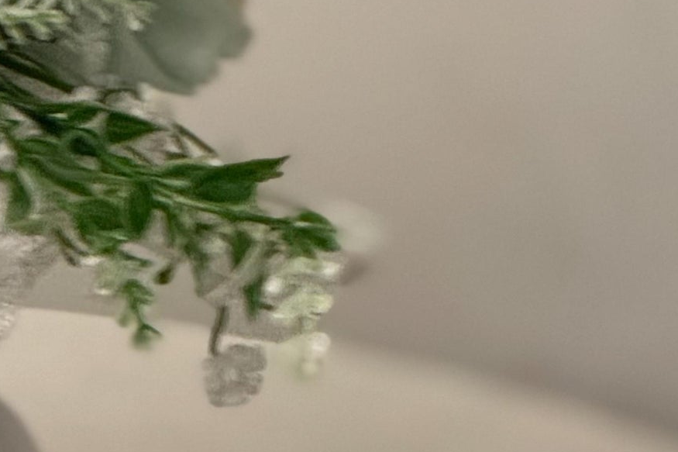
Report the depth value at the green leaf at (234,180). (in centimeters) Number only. 43.0
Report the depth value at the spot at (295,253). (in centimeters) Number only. 42.9
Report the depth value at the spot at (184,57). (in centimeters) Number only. 49.5
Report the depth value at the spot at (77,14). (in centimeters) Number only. 46.0
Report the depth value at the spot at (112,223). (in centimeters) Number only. 43.1
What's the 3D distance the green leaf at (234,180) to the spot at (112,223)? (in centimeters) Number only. 2.0
